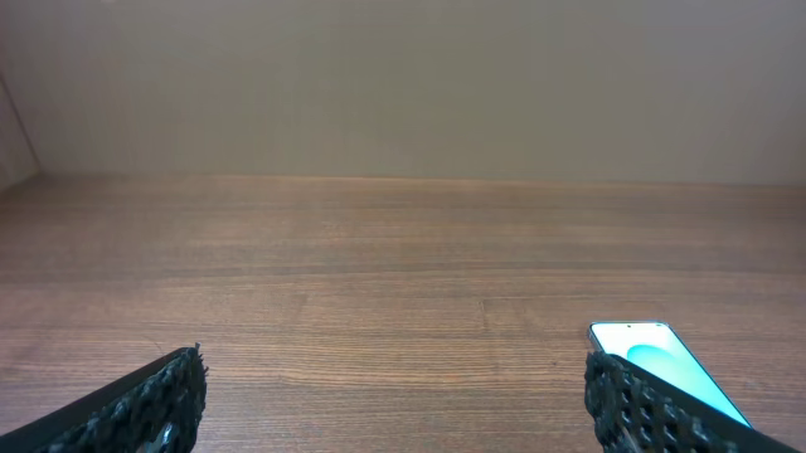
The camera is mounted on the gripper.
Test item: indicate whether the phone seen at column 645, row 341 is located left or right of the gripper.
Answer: From what I can see, right.
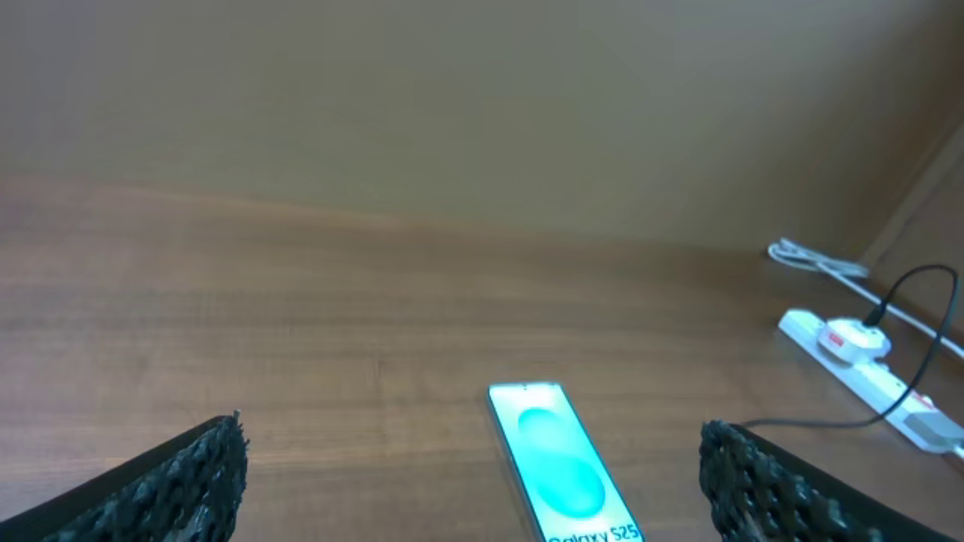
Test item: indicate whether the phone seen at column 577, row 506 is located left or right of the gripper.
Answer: From what I can see, right.
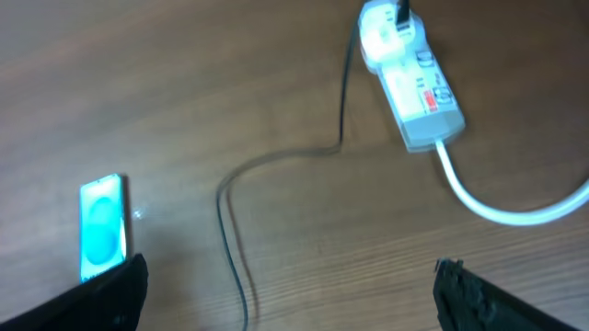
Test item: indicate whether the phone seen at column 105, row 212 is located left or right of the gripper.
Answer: From what I can see, left.
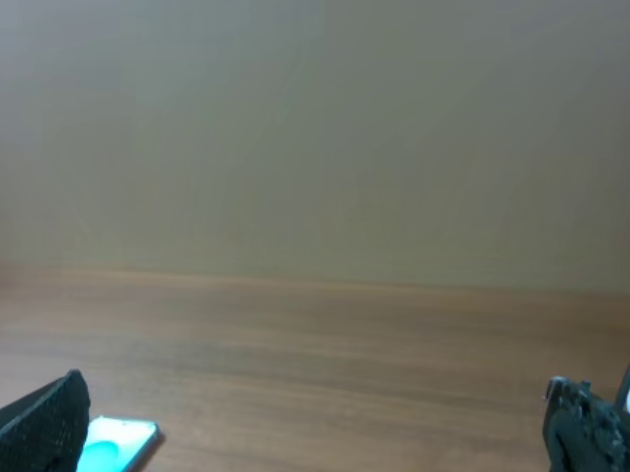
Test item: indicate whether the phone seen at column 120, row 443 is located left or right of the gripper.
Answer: From what I can see, left.
